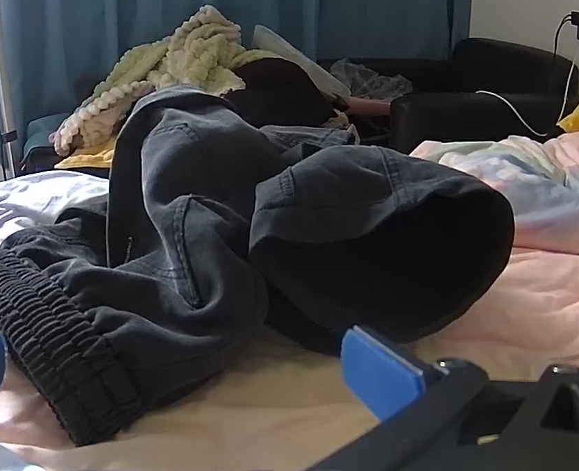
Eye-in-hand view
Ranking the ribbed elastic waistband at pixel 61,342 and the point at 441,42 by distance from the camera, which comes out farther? point at 441,42
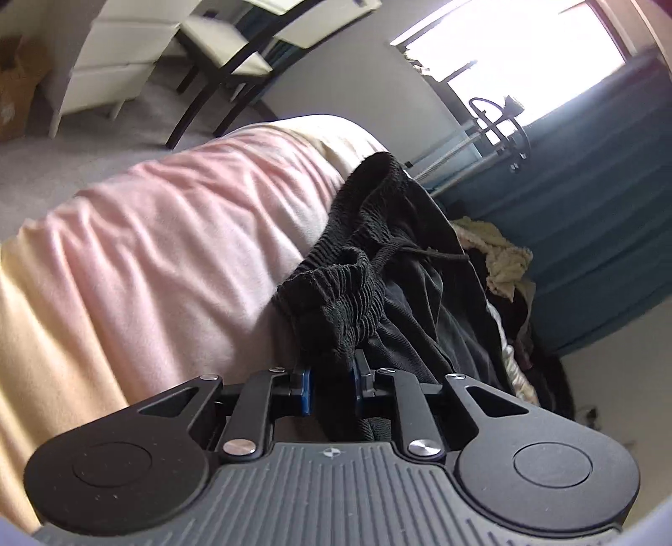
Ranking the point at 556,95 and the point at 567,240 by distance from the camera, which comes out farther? point at 567,240
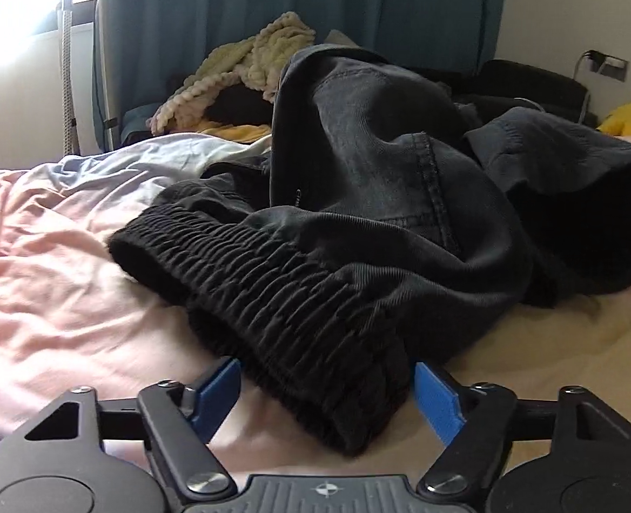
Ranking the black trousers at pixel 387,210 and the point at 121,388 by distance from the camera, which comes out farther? black trousers at pixel 387,210
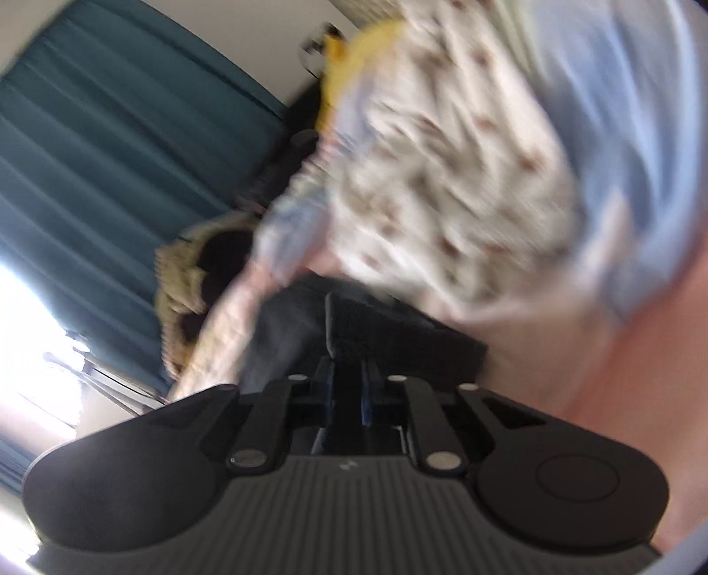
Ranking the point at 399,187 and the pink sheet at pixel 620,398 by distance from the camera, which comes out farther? point at 399,187
